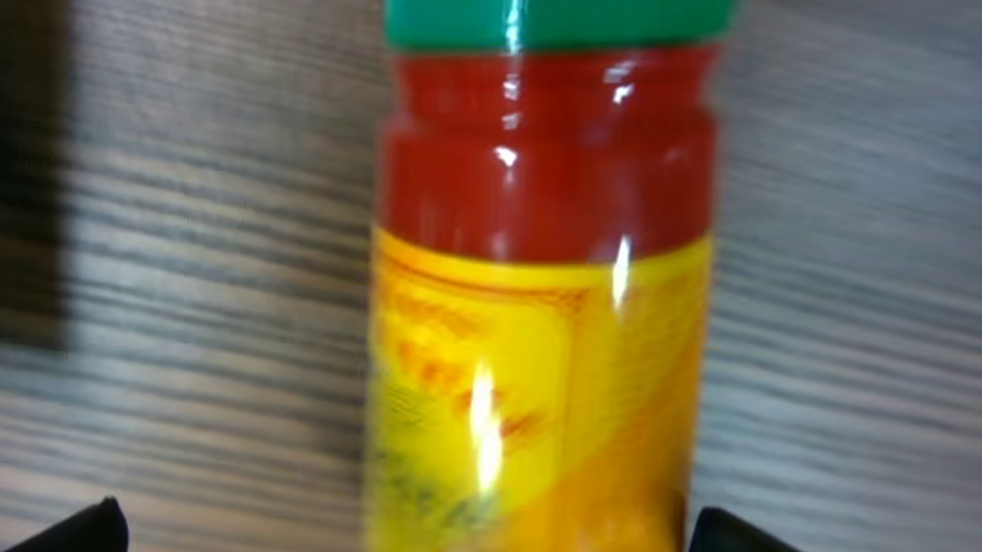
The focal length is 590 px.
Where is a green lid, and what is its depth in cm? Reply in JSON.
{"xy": [432, 24], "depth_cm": 8.5}
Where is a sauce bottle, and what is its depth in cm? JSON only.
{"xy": [544, 247], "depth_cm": 8.3}
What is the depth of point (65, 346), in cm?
13.4
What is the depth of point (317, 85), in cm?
10.1
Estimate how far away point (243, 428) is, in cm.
14.6
